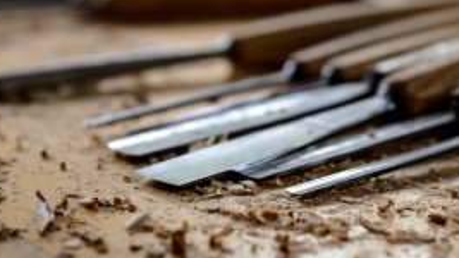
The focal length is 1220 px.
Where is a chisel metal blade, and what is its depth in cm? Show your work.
Position in the image: (239, 117)
Edges: (112, 148), (370, 86)
Size in the image = √((370 − 112)² + (148 − 86)²) = 265 px
Actual size ≈ 10.2 cm
Distance = focal length × actual size / size in the image = 1220 × 10.2 / 265 = 47.0 cm
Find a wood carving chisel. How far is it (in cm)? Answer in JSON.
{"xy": [236, 43], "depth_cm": 54.0}
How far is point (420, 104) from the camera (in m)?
0.47
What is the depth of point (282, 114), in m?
0.47
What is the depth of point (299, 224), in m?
0.40
